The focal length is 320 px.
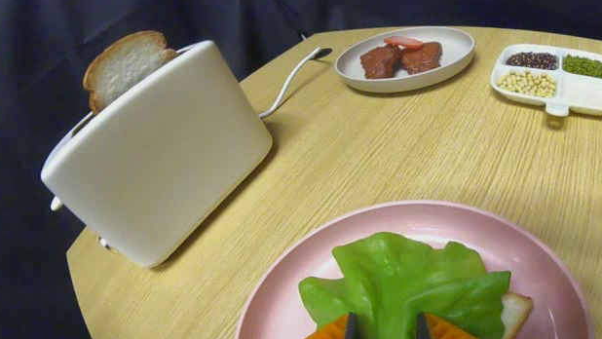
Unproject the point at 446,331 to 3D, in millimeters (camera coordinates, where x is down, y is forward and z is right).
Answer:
(74, 102, 54)

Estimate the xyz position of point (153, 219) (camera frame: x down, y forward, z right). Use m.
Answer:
(0.050, 0.278, -0.143)

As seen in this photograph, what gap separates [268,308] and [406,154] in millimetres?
192

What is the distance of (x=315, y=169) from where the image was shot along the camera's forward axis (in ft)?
1.050

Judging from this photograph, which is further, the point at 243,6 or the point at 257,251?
the point at 243,6

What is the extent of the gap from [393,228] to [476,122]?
16.2cm

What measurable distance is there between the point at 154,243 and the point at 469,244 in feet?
0.899

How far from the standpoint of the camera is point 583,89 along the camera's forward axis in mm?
218

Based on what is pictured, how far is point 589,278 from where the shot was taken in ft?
0.401

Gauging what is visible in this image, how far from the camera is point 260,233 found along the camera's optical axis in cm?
28.3

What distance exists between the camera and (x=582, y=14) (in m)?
0.337

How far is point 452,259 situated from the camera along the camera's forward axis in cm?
14.4

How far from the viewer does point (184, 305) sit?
0.254 m

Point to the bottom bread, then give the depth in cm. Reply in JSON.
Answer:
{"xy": [514, 310], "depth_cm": 11.8}

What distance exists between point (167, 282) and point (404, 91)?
34.9cm

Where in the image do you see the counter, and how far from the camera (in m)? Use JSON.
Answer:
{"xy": [434, 157], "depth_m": 0.261}

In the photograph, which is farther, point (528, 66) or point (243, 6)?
point (243, 6)

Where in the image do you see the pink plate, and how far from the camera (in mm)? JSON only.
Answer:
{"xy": [561, 293], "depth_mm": 108}

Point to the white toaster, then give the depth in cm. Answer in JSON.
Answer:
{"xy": [162, 152], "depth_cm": 26.8}

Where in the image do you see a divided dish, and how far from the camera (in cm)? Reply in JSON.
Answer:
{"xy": [600, 98], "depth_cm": 20.0}

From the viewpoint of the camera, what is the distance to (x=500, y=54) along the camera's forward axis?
35.4 centimetres

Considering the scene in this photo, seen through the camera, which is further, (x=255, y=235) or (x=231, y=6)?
(x=231, y=6)

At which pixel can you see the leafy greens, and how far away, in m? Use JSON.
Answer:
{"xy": [395, 283], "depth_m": 0.141}
